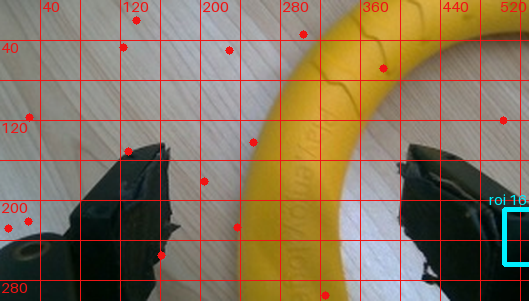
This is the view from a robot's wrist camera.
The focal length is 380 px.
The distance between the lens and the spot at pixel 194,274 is 16.8cm.
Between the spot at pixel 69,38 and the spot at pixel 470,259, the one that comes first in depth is the spot at pixel 470,259.
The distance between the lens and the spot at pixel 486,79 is 19.5cm.
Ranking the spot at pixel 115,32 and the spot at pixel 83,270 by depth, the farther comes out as the spot at pixel 115,32.
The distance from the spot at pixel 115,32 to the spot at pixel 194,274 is 12.8cm.
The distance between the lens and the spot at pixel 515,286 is 7.0cm.
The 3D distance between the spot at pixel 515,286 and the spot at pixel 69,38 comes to 21.0cm.
